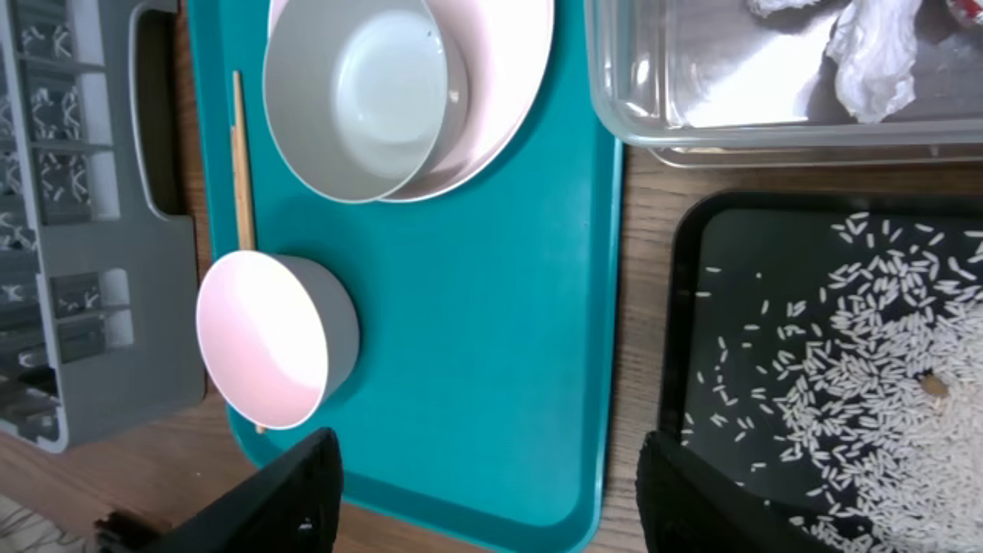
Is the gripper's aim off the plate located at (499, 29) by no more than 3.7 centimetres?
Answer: no
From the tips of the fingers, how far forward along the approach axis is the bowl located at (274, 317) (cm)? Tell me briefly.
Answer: Around 24.4 centimetres to go.
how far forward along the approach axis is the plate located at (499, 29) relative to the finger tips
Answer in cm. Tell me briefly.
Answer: The plate located at (499, 29): 21.7 centimetres.
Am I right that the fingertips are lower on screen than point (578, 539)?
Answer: No.
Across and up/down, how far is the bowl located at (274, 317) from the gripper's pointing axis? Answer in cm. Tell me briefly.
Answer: You'd move 15.7 centimetres left and 10.8 centimetres down.
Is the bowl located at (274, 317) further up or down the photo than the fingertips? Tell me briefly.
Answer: In the photo, the bowl located at (274, 317) appears further up.
